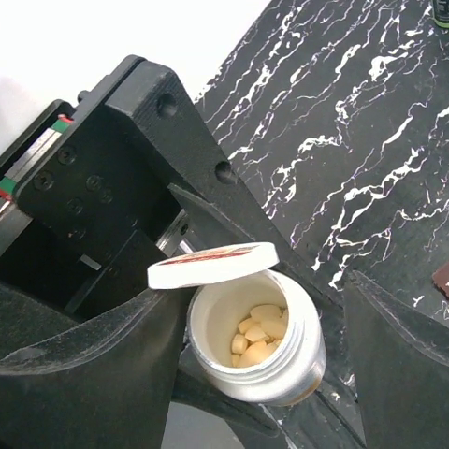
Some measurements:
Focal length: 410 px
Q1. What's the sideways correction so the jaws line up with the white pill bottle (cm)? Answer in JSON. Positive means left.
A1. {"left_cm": 0.9}

